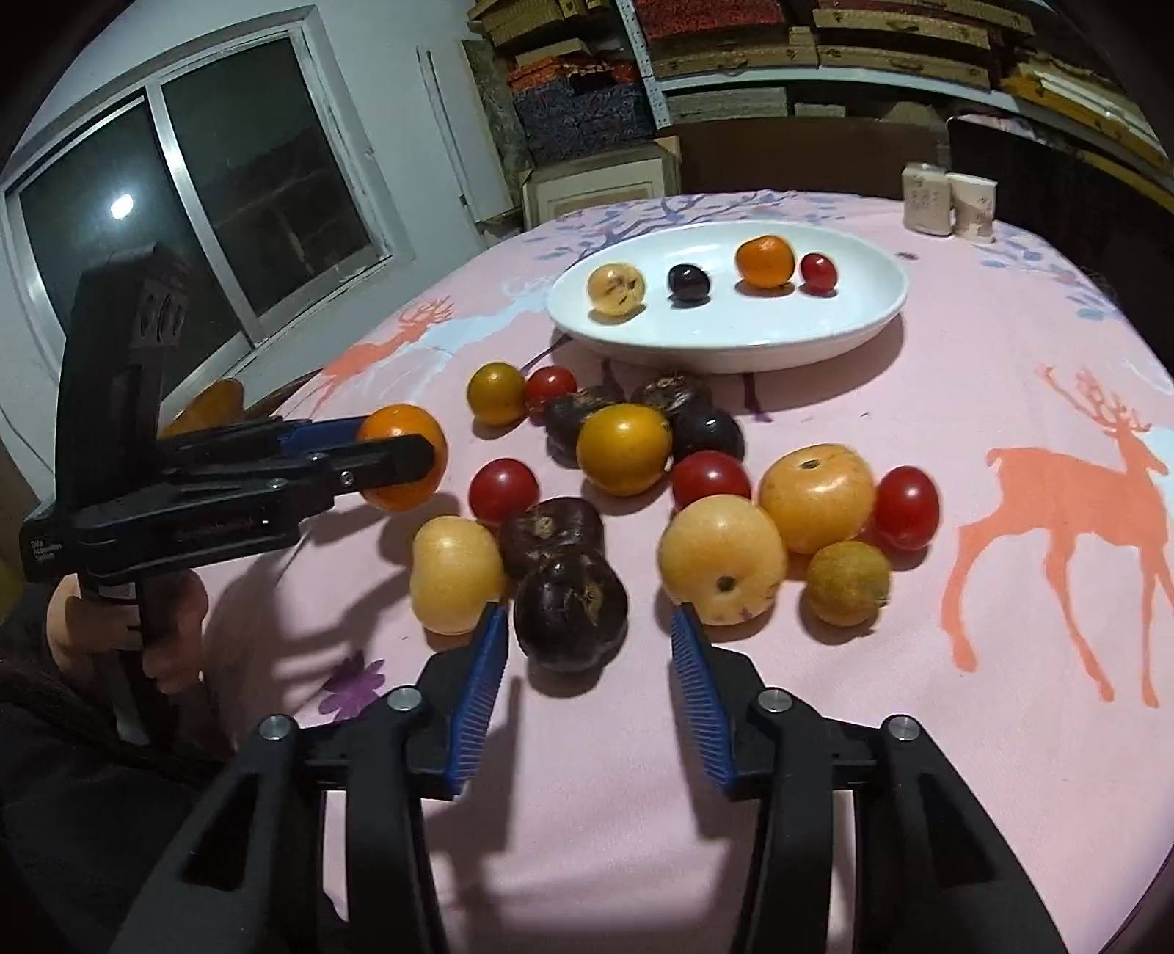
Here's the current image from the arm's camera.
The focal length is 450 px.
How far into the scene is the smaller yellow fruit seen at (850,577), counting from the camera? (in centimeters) 11.7 centimeters from the camera.
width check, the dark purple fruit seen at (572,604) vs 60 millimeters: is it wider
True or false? False.
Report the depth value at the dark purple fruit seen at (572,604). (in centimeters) The camera is 12.3 centimeters from the dark purple fruit seen at (572,604).
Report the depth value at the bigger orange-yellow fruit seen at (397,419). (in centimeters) About 17.6 centimeters from the camera.
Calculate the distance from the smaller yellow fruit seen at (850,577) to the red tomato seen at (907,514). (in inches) Close to 1.4 inches.
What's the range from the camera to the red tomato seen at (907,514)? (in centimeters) About 12.5 centimeters from the camera.
